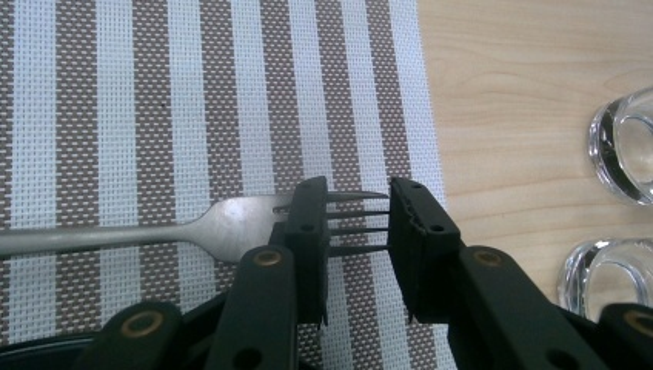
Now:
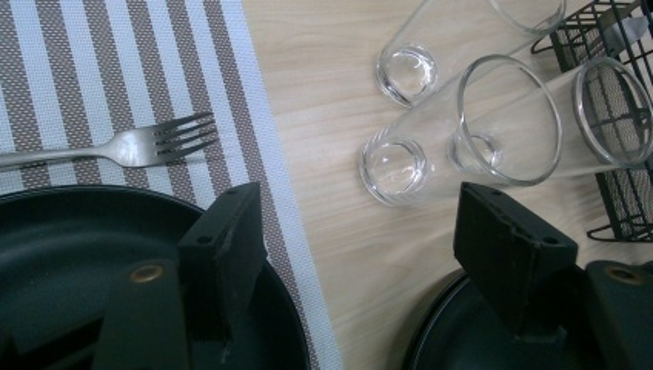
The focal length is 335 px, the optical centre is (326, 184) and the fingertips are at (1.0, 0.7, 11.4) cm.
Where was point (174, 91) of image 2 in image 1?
[309, 143]
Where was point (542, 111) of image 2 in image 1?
out of view
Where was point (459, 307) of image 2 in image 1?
out of view
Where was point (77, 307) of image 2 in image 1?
out of view
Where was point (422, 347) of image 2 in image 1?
out of view
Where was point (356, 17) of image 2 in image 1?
[565, 56]
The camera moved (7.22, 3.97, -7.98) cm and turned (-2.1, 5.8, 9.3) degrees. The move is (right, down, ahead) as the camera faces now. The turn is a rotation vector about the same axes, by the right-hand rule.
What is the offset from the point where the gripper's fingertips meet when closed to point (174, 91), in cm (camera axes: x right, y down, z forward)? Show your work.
Match in image 1: (309, 143)
Lens distortion: small
Corrected for the turn = (309, 143) rotated by (2.1, -5.8, -9.3) degrees = (267, 136)
Shift in x = 267 - 174 = 93 px
Pixels from centre = 267 - 326 = -59 px
Depth = (focal length * move right - pixels from centre * move ahead) / shift = (335 * 7.22 - (-59) * (-7.98)) / 93 = (2418.7 - 470.82) / 93 = 1947.88 / 93 = 20.9 cm
Right of the camera = (x - centre x) * depth / focal length = (174 - 326) * 20.9 / 335 = -9.5 cm
Down from the camera = (y - centre y) * depth / focal length = (91 - 184) * 20.9 / 335 = -5.8 cm
From the fingertips = (right, down, depth) - fingertips = (-9.5, -5.8, 20.9) - (1.0, 0.7, 11.4) = (-10.5, -6.5, 9.5) cm
Would the fingertips close on that exact spot? no
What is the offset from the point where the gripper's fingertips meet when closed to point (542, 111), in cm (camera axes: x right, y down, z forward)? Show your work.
Match in image 1: out of view, so can't triangulate
Depth by eye: about 16.6 cm
Right of the camera = (x - centre x) * depth / focal length = (542 - 326) * 16.6 / 335 = 10.7 cm
Down from the camera = (y - centre y) * depth / focal length = (111 - 184) * 16.6 / 335 = -3.6 cm
From the fingertips = (right, down, depth) - fingertips = (10.7, -3.6, 16.6) - (1.0, 0.7, 11.4) = (9.7, -4.3, 5.2) cm
Would the fingertips close on that exact spot? no
